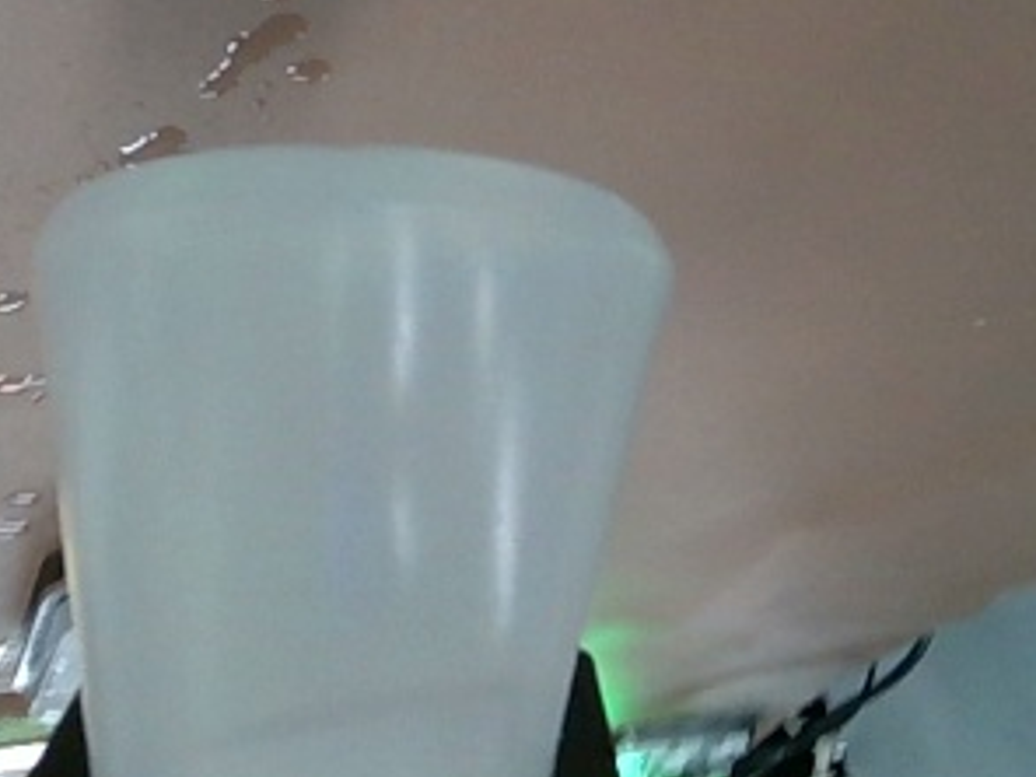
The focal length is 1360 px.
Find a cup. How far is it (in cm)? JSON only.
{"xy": [348, 369], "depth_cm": 12.7}
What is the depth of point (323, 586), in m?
0.13
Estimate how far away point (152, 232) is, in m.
0.13
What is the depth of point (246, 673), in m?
0.13
